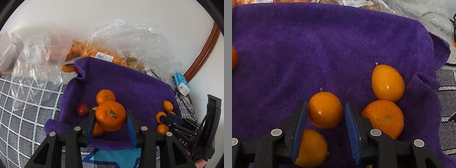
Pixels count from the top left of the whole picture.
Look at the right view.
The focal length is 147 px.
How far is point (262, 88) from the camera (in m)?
0.159
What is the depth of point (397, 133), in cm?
10.1
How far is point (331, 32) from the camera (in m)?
0.201
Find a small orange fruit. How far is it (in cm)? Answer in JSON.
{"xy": [325, 109], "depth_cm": 11.3}
